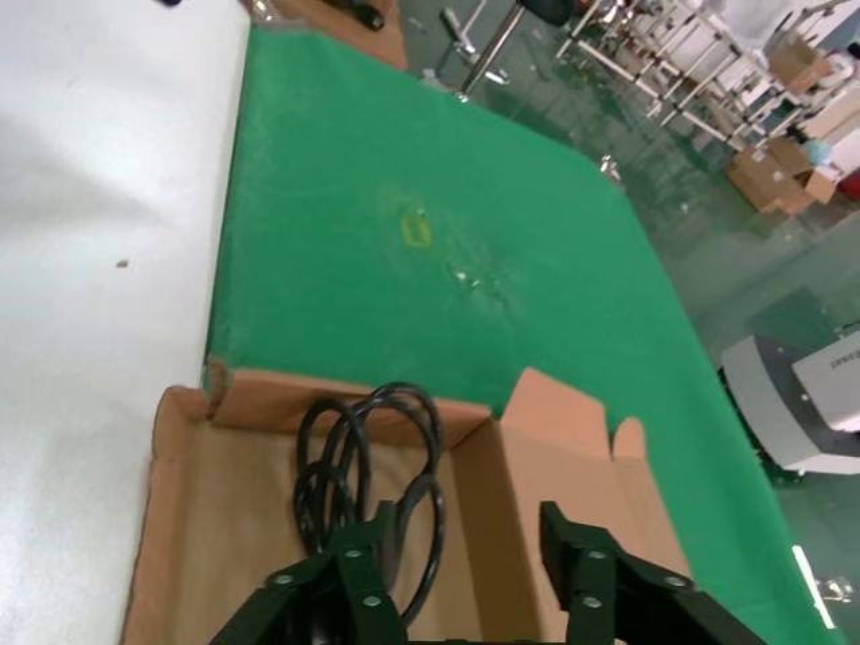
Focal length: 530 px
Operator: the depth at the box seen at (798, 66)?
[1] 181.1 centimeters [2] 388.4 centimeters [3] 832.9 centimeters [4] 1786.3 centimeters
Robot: [2]
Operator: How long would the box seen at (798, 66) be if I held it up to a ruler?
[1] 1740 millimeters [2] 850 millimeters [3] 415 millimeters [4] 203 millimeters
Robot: [3]
